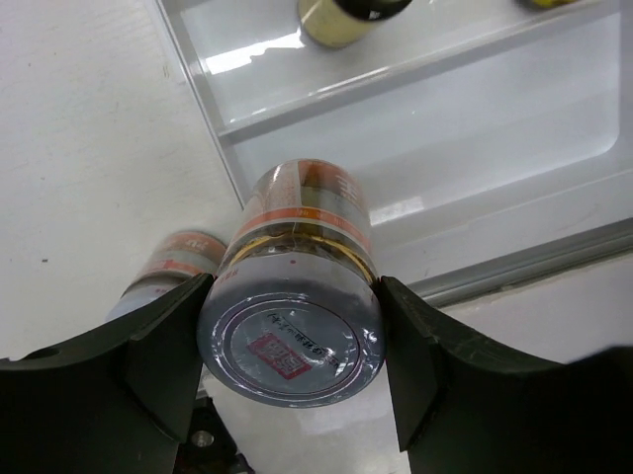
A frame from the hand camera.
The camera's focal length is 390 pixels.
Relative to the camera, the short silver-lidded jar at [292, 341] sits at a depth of 12.0 cm.
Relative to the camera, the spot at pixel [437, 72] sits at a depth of 24.7 cm.
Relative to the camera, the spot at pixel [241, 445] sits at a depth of 36.5 cm.
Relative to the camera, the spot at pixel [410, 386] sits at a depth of 9.8 cm.
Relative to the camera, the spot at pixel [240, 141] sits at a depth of 25.6 cm.
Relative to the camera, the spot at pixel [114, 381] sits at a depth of 7.5 cm.
